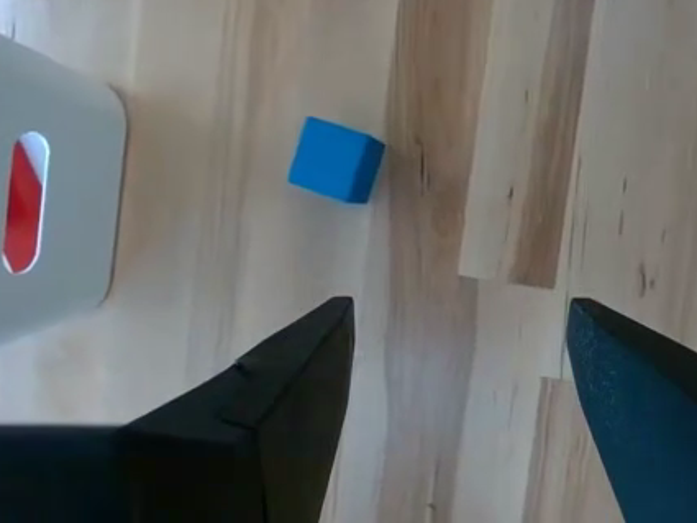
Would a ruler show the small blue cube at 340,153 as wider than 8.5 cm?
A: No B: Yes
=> A
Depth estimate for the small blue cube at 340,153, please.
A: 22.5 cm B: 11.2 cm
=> A
